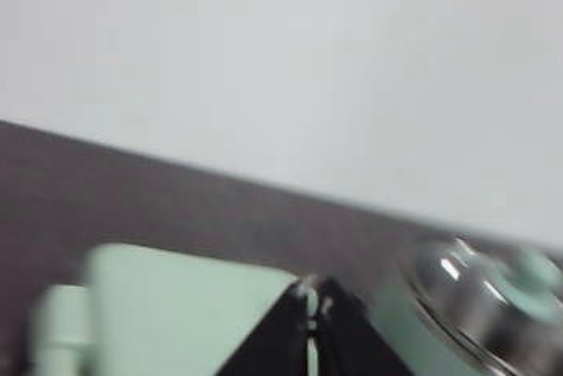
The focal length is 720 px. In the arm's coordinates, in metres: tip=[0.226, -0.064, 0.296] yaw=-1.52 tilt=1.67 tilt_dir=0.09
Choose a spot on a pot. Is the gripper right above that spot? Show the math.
Pot: at (509, 324)
Spot straight below the gripper: below the image
Error right in the image ≈ 0.196 m
Error up in the image ≈ 0.330 m
Image right, in the arm's axes = (cos(yaw), sin(yaw)) = (cos(-1.52), sin(-1.52)) = (0.051, -0.999)
Image up, in the arm's axes = (-sin(yaw), cos(yaw)) = (0.999, 0.051)
Move = error right × image right + error up × image up = 0.196 × (0.051, -0.999) + 0.330 × (0.999, 0.051) = (0.340, -0.179) m
New position = tip + move = (0.226, -0.064) + (0.340, -0.179) = (0.566, -0.243) m
Distance to move = √(0.340² + (-0.179)²) = 0.384 m
Lined up (within 0.02 m)? 0.384 ≥ 0.02, so no
